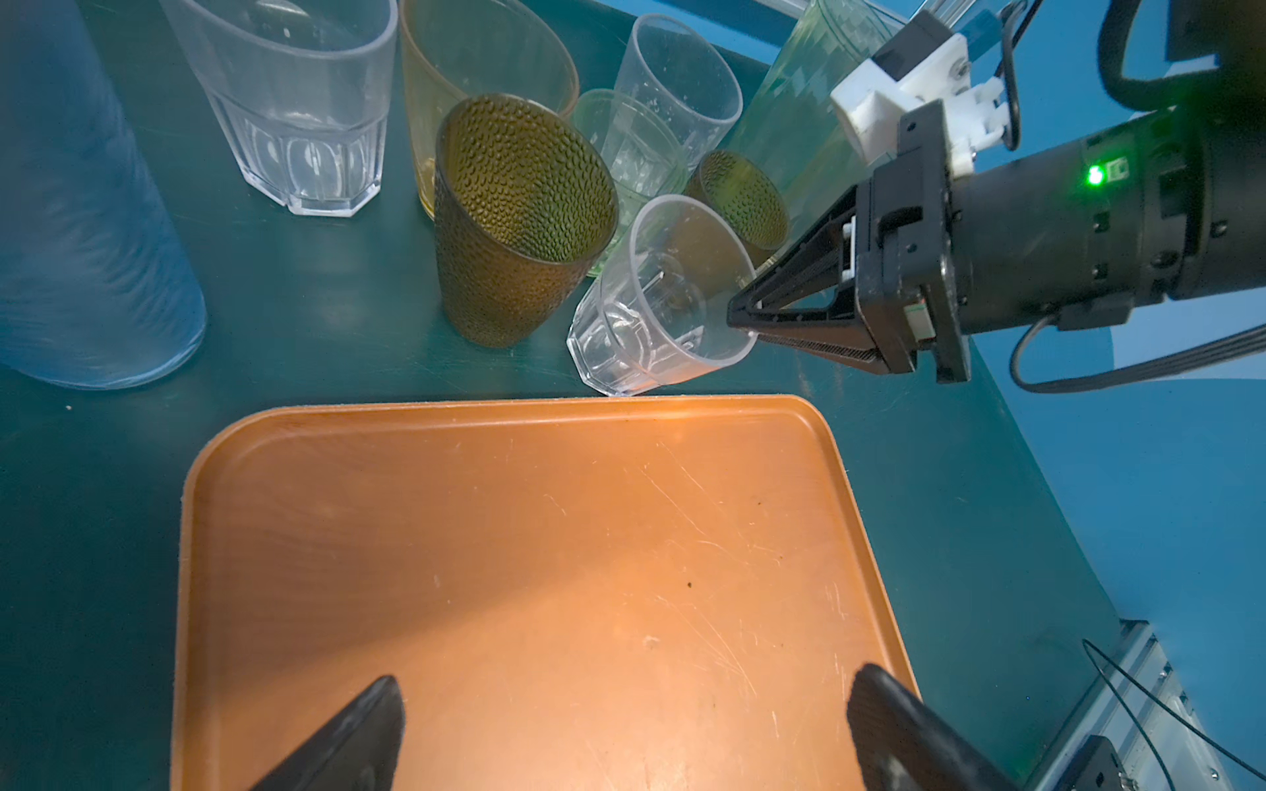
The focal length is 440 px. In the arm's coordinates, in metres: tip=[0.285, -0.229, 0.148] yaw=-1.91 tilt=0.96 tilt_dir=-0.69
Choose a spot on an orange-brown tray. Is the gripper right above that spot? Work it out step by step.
Orange-brown tray: at (600, 569)
Spot straight below the gripper: (493, 666)
Error right in the image ≈ 0.052 m
Error up in the image ≈ 0.043 m
Image right, in the arm's axes = (cos(yaw), sin(yaw)) = (cos(-1.91), sin(-1.91)) = (-0.333, -0.943)
Image up, in the arm's axes = (-sin(yaw), cos(yaw)) = (0.943, -0.333)
Move = error right × image right + error up × image up = 0.052 × (-0.333, -0.943) + 0.043 × (0.943, -0.333) = (0.023, -0.063) m
Target = tip + move = (0.285, -0.229) + (0.023, -0.063) = (0.308, -0.292) m
Length of the move = √(0.023² + (-0.063)²) = 0.067 m
Lined up (within 0.02 m)? 0.067 ≥ 0.02, so no
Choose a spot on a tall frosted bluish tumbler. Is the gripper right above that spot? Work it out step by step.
Tall frosted bluish tumbler: at (103, 311)
Spot straight below the gripper: (493, 666)
Error right in the image ≈ -0.146 m
Error up in the image ≈ 0.102 m
Image right, in the arm's axes = (cos(yaw), sin(yaw)) = (cos(-1.91), sin(-1.91)) = (-0.333, -0.943)
Image up, in the arm's axes = (-sin(yaw), cos(yaw)) = (0.943, -0.333)
Move = error right × image right + error up × image up = -0.146 × (-0.333, -0.943) + 0.102 × (0.943, -0.333) = (0.145, 0.104) m
Target = tip + move = (0.285, -0.229) + (0.145, 0.104) = (0.430, -0.125) m
Length of the move = √(0.145² + 0.104²) = 0.178 m
Lined up (within 0.02 m)? 0.178 ≥ 0.02, so no
